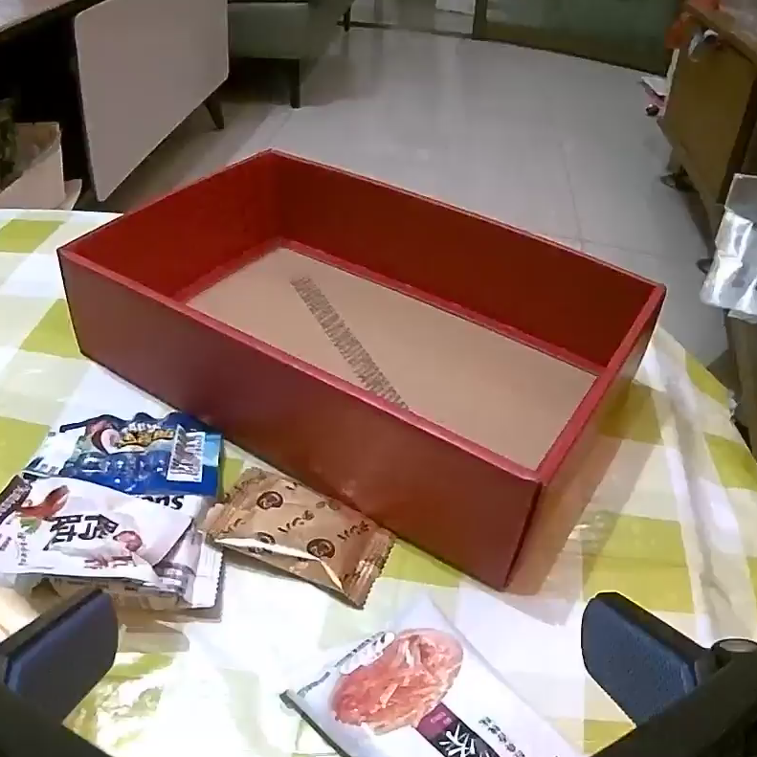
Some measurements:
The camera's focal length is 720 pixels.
Which of the red box at (x=340, y=322) or the gold packet at (x=271, y=520) would throw a shadow covering more area if both stood equally far from a single light?

The red box.

After exchanging the two side halves of this picture, would the left half contain the blue snack packet at (x=143, y=455)?

No.

If the left arm grips the blue snack packet at (x=143, y=455) across its width and the right arm grips the red box at (x=340, y=322) the same way, which arm's gripper is open narrower, right arm or left arm?

Left arm.

Trimming a strip off just one side edge, which side, left or right, would you crop to cut out the gold packet at (x=271, y=520) but keep the blue snack packet at (x=143, y=455)?

Right.

